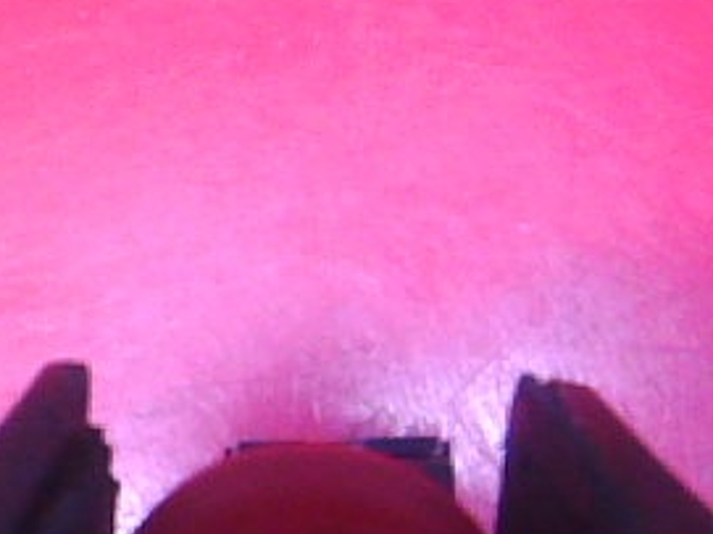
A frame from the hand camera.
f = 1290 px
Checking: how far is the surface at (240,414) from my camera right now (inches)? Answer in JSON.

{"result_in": 8.0}

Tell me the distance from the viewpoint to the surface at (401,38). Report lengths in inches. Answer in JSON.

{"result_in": 8.4}

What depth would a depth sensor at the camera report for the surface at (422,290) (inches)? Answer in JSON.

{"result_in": 8.1}

